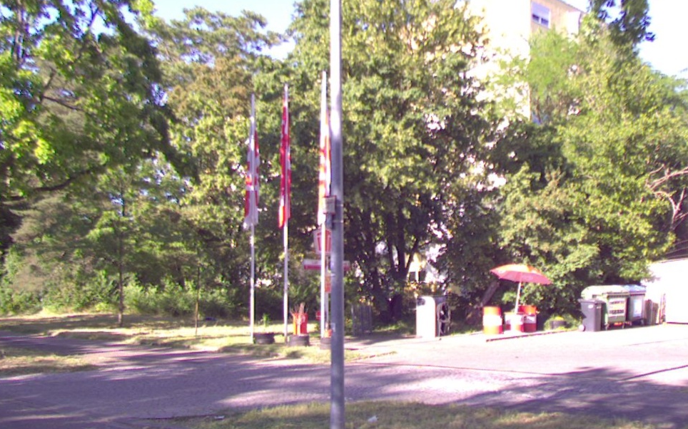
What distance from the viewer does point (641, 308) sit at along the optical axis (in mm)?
23806

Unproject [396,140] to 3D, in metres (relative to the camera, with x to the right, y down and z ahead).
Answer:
(1.66, -2.25, 22.30)

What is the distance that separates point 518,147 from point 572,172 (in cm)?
437

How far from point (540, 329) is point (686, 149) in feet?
54.0

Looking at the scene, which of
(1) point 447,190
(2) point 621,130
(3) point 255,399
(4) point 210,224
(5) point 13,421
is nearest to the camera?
(5) point 13,421

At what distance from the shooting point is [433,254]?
2562 cm

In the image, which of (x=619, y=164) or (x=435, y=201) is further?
(x=619, y=164)

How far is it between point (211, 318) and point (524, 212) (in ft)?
73.5

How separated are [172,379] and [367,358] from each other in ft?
15.4

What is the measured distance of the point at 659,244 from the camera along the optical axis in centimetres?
3018

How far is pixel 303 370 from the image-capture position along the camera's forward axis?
15.9 metres

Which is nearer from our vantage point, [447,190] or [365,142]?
[365,142]

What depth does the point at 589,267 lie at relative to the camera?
25.1 meters

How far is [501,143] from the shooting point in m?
28.2

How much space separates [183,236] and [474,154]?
20.7 m

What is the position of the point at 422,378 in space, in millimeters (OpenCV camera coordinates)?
(1471, 2959, 12932)

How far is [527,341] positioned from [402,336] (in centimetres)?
464

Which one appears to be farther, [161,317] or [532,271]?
[161,317]

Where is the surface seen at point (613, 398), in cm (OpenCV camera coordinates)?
(393, 261, 994)

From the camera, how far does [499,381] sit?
12140 mm

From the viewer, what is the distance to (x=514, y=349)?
18810 mm

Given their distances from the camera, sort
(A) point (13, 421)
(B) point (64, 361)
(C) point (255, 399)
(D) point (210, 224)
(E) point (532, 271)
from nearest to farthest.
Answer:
(A) point (13, 421) → (C) point (255, 399) → (B) point (64, 361) → (E) point (532, 271) → (D) point (210, 224)

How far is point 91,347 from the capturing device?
80.1 ft
